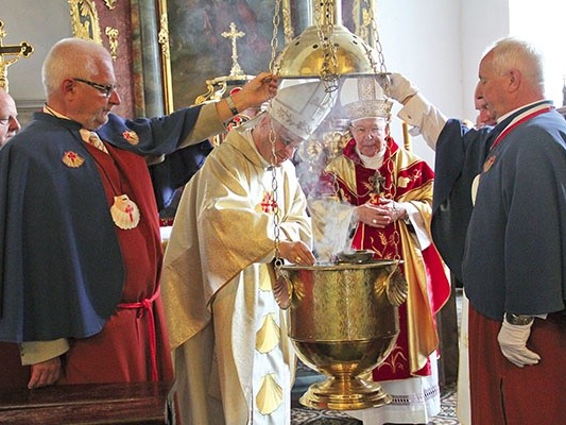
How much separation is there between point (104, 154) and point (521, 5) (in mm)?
7154

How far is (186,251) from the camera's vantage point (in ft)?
12.4

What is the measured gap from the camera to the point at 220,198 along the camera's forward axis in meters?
3.65

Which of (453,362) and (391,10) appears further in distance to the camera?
(391,10)

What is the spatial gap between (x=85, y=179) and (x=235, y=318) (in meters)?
0.97

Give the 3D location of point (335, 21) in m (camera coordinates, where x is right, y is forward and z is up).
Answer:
(0.15, 2.35, 0.56)

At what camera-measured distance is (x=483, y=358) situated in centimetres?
323

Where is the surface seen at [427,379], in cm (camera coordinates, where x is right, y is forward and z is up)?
(86, 474, -99)

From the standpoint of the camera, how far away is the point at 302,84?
2.79m

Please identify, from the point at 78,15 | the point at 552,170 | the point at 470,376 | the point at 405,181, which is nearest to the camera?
the point at 552,170

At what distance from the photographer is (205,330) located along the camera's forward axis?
3855 mm

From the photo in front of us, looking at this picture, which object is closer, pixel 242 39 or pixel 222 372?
pixel 222 372

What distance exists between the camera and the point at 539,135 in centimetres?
294

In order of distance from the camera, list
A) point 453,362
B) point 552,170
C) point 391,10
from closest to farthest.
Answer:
point 552,170
point 453,362
point 391,10

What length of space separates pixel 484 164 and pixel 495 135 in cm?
19

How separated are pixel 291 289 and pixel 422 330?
2.71 m

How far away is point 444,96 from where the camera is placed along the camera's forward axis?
414 inches

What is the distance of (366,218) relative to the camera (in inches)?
185

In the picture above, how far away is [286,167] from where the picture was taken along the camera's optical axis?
160 inches

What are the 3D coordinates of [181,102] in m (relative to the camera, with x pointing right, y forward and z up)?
(-1.13, 8.82, 1.22)

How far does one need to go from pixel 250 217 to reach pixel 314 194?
51.8 inches

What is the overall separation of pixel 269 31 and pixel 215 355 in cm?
589
